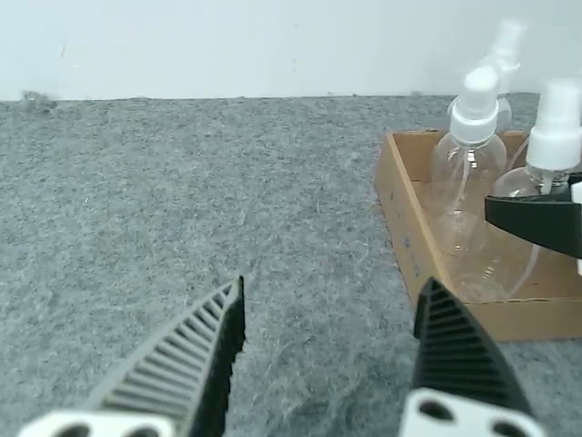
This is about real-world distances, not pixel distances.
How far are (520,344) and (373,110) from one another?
0.880 feet

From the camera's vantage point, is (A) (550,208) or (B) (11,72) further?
(B) (11,72)

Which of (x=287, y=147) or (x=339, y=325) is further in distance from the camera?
(x=287, y=147)

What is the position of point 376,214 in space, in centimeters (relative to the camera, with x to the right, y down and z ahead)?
(7.2, -0.6, 34.4)

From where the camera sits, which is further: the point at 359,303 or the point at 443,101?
the point at 443,101

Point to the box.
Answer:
(409, 228)

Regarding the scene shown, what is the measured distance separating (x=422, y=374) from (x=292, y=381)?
0.172 meters

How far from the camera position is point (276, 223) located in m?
0.332

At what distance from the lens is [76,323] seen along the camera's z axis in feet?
0.901

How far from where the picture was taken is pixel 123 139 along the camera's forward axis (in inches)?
15.78

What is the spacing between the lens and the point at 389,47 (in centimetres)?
45.9

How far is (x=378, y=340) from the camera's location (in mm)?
270

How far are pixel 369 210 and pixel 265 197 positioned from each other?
0.089m

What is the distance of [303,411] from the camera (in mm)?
235

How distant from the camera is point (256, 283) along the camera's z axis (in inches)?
11.66

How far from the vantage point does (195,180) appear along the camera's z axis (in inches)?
14.34

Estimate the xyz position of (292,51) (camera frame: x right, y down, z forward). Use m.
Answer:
(0.003, -0.189, 0.458)

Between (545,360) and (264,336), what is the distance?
0.174 m
